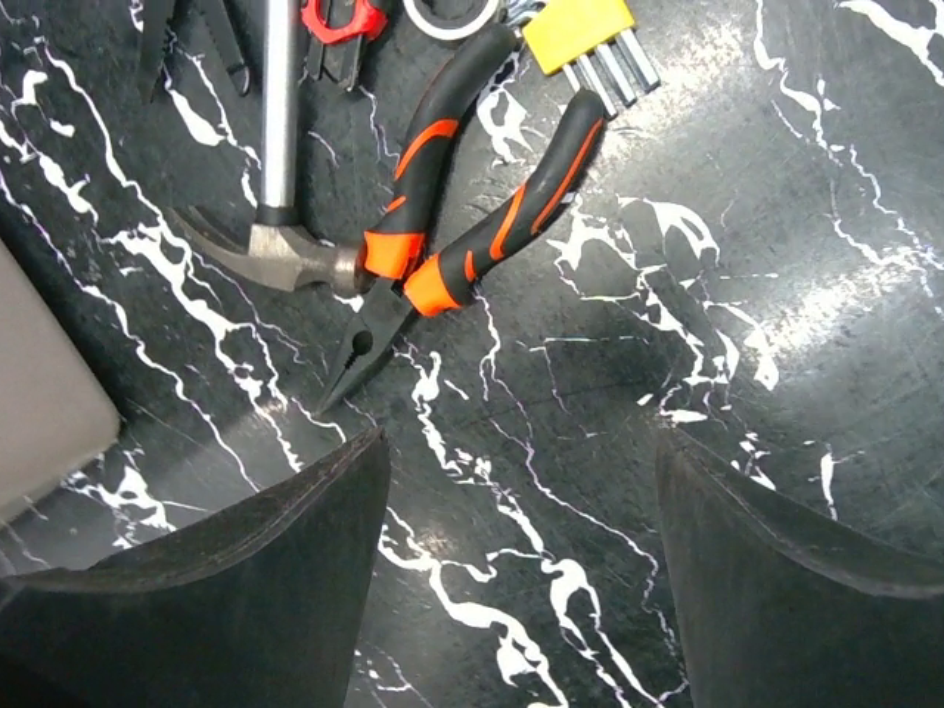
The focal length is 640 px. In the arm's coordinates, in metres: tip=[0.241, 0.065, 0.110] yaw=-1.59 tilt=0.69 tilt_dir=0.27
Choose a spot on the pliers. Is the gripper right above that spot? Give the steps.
Pliers: at (419, 286)
Spot straight below the gripper: (578, 355)
Error right in the picture ≈ -0.056 m
Error up in the picture ≈ 0.027 m
Picture right, in the arm's axes = (cos(yaw), sin(yaw)) = (cos(-1.59), sin(-1.59)) = (-0.019, -1.000)
Picture up, in the arm's axes = (-sin(yaw), cos(yaw)) = (1.000, -0.019)
Move = error right × picture right + error up × picture up = -0.056 × (-0.019, -1.000) + 0.027 × (1.000, -0.019) = (0.028, 0.055) m
Target = tip + move = (0.241, 0.065) + (0.028, 0.055) = (0.269, 0.120) m
Distance to move = √(0.028² + 0.055²) = 0.062 m
Lined up (within 0.02 m)? 0.062 ≥ 0.02, so no
